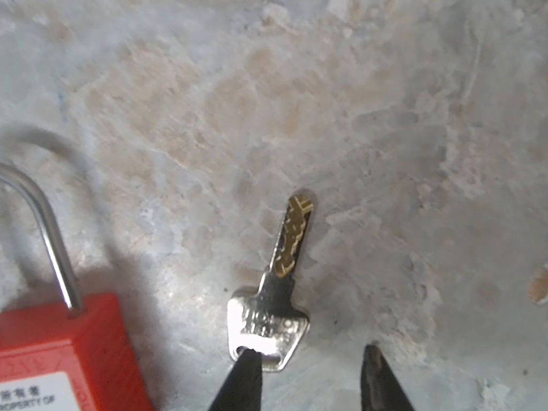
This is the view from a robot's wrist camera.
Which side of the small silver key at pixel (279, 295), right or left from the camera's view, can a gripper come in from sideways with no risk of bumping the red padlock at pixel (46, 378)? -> Right.
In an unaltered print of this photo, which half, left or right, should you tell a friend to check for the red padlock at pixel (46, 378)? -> Left.
